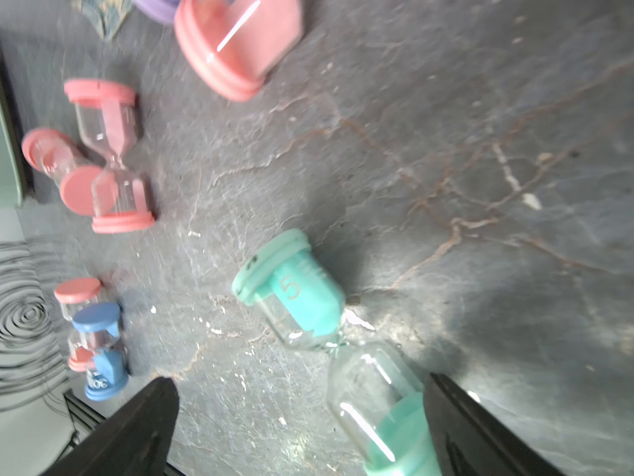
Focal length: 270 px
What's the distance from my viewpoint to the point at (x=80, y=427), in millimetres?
544 mm

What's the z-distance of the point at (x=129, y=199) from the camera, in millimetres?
202 mm

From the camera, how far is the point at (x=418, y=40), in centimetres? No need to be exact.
10 cm

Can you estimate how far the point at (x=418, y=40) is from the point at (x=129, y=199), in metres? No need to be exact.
0.22 m

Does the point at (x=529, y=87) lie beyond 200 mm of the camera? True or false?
false

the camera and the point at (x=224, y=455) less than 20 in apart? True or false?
true

